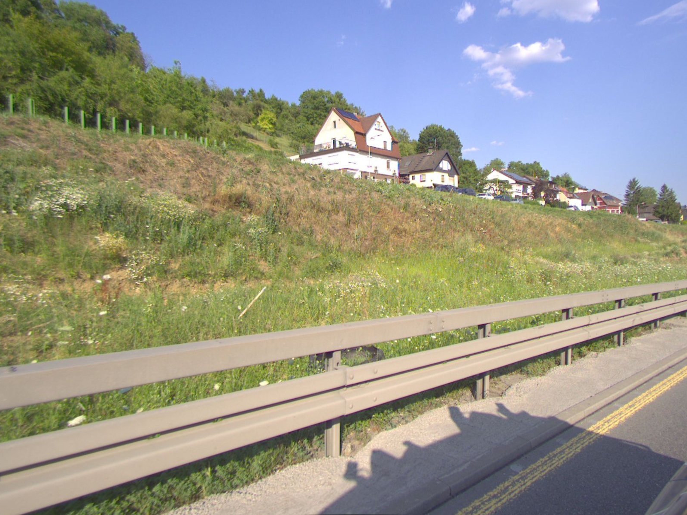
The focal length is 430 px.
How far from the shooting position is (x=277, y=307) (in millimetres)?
7872

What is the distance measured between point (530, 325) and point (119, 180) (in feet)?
34.5

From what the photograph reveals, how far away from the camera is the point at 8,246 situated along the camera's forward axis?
28.9ft

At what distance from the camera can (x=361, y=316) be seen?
27.5ft

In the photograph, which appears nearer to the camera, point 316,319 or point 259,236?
point 316,319

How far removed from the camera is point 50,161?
40.3 ft

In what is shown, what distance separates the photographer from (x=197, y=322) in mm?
6789

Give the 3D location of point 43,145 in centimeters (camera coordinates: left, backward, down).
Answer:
(911, -1320, -327)

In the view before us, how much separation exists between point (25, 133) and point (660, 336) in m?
17.1

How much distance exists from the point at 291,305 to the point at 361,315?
58.6 inches

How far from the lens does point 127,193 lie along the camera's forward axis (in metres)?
11.1

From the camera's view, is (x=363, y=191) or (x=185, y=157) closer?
(x=185, y=157)

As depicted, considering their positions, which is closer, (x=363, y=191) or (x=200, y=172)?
(x=200, y=172)

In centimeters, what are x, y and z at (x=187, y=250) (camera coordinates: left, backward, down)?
(412, -1145, -17)

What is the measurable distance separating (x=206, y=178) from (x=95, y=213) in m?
5.76

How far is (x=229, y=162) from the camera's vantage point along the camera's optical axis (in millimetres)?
17746

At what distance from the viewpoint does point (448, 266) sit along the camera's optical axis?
644 inches

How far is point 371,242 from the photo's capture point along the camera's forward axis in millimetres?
18662

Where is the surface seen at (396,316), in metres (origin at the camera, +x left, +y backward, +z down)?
(-1.02, -8.15, 1.08)

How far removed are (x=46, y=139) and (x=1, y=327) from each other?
418 inches

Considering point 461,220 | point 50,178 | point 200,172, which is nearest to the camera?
point 50,178

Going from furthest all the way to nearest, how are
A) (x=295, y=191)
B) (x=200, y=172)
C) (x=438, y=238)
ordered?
(x=438, y=238), (x=295, y=191), (x=200, y=172)

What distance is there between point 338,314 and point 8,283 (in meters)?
6.24
